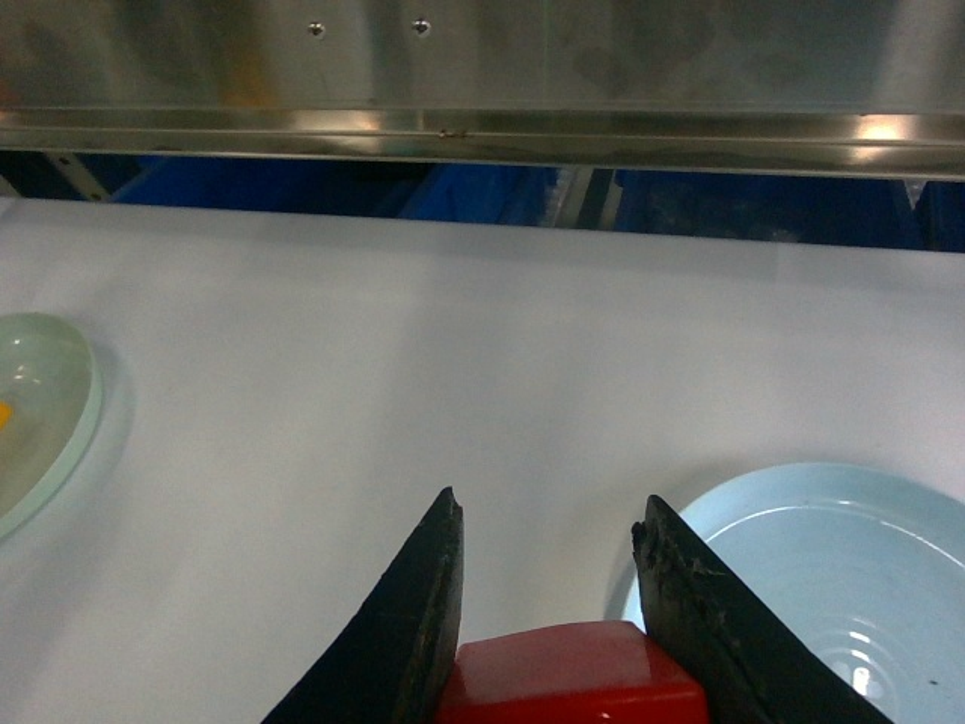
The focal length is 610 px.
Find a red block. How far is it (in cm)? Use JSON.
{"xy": [572, 670], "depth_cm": 7.8}
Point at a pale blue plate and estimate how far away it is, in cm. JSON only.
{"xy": [845, 557], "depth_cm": 26.4}
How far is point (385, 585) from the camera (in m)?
0.08
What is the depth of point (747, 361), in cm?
33.3
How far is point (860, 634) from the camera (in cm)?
24.7
